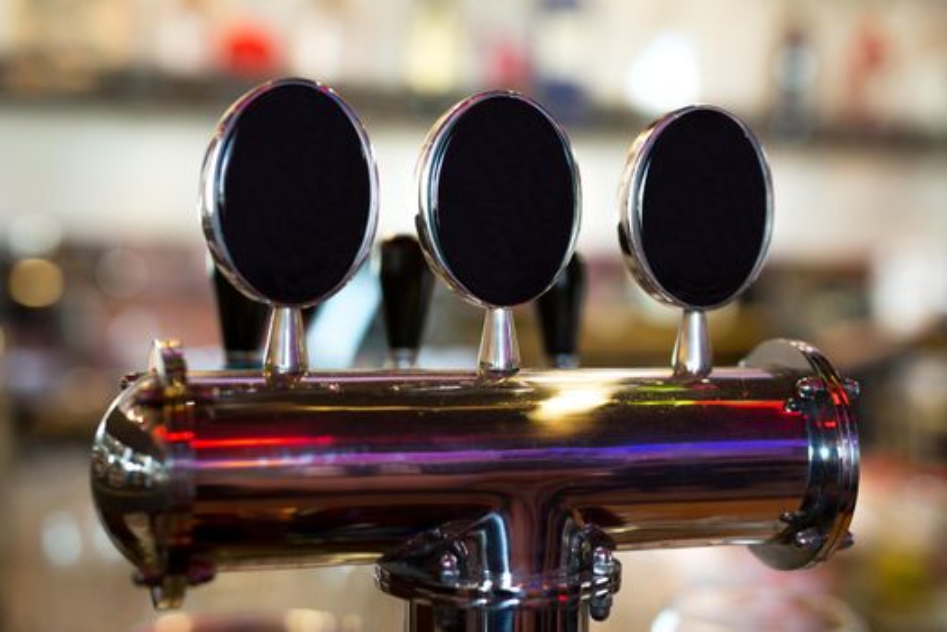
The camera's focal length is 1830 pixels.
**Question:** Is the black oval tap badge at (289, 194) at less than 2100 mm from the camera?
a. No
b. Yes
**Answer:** b

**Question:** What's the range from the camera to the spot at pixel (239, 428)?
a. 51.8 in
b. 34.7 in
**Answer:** b

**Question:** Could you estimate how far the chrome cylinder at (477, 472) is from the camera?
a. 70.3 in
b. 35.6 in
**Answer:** b

